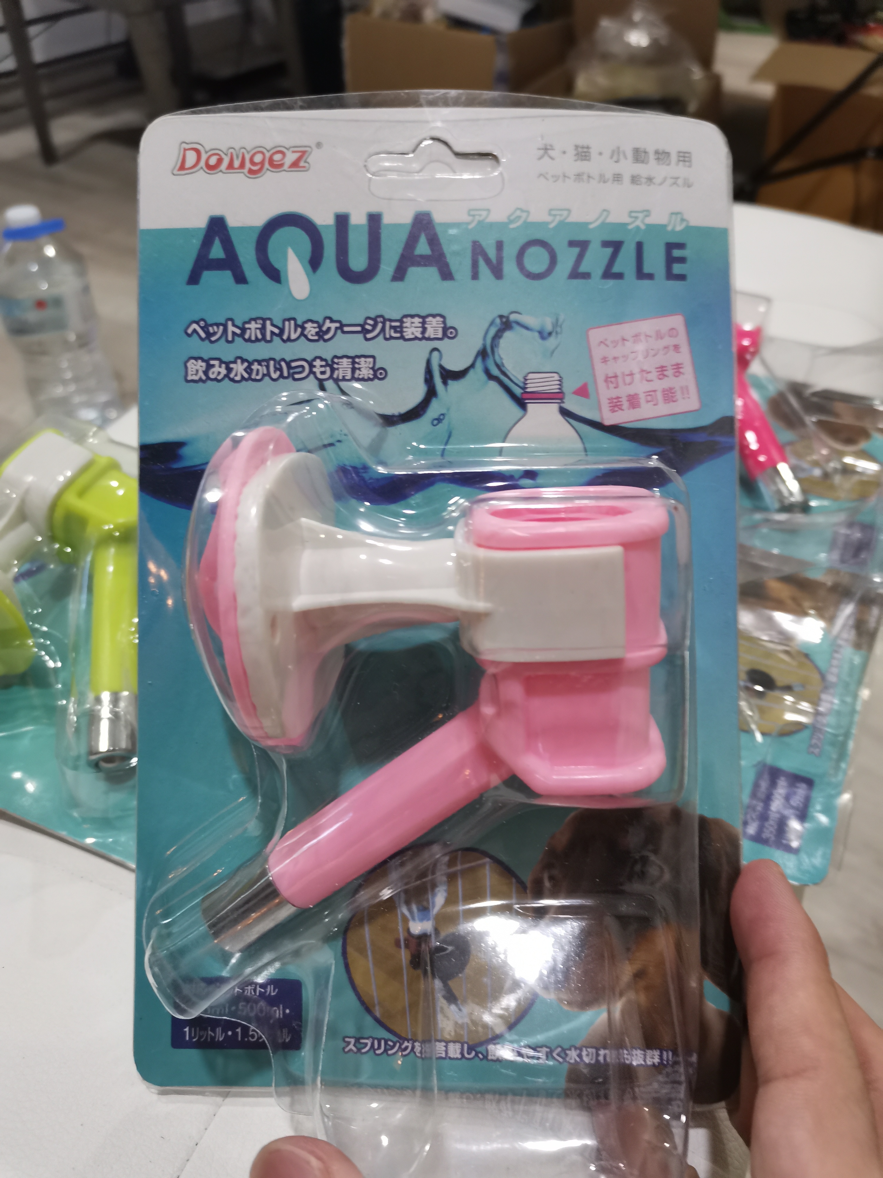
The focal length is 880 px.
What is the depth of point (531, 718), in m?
0.14
